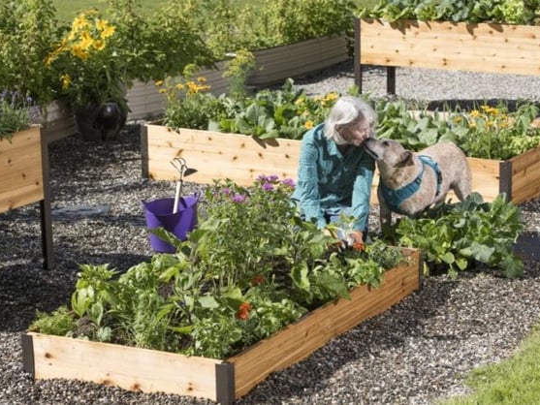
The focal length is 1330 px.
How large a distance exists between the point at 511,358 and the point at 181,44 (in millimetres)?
5858

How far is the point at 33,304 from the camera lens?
21.6ft

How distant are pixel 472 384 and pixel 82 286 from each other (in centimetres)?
165

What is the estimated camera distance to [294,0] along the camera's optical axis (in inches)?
526

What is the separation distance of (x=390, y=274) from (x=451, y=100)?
5928 mm

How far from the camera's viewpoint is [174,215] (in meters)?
7.27

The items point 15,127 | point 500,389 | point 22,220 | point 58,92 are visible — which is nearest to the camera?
point 500,389

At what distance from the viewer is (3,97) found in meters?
7.47

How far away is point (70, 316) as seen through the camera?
562 centimetres

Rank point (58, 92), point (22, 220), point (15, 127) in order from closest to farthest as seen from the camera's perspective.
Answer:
point (15, 127) → point (22, 220) → point (58, 92)

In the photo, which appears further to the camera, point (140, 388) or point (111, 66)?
point (111, 66)

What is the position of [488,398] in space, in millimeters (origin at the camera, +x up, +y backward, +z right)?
(-753, -5100, 837)

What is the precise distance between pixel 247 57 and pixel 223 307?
522 centimetres

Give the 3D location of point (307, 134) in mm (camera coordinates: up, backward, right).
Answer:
(342, -6642, 189)

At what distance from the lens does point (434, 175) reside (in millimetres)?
7034

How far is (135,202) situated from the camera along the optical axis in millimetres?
8626

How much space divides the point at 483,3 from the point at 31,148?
5275 mm

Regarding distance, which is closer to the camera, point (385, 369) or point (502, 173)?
point (385, 369)

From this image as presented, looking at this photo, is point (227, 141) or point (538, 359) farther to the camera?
point (227, 141)

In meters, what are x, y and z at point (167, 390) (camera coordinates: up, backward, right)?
(-0.74, -5.19, -0.40)

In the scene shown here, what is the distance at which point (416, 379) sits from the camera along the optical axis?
5442mm

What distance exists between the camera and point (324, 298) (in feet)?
19.2

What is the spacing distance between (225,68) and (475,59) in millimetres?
2396
